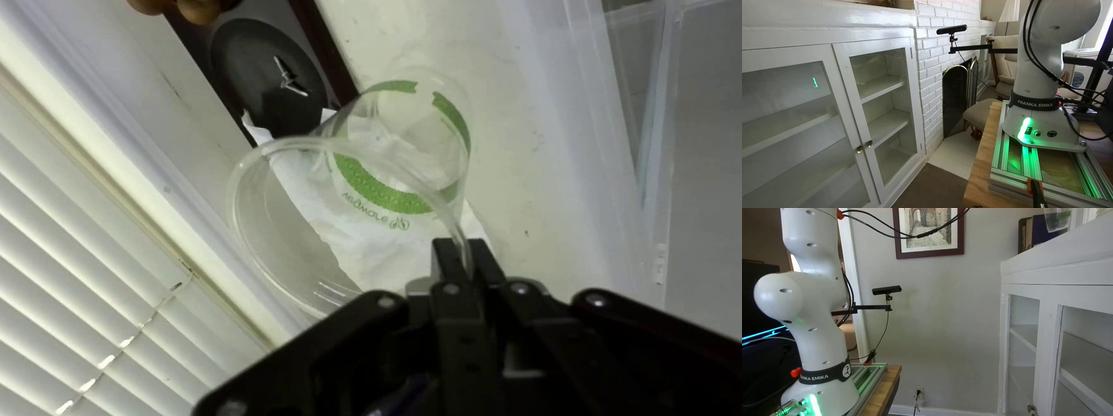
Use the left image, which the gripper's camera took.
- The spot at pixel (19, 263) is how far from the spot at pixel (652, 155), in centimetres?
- Best guess: 76.0 cm.
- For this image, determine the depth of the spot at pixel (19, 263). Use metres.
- Approximately 0.316 m.
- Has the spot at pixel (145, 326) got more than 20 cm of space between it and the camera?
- yes
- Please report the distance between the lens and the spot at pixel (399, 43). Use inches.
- Maybe 10.3 in.
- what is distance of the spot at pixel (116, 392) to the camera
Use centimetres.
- Looks like 36.1 cm.
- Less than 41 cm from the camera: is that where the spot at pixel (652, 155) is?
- no
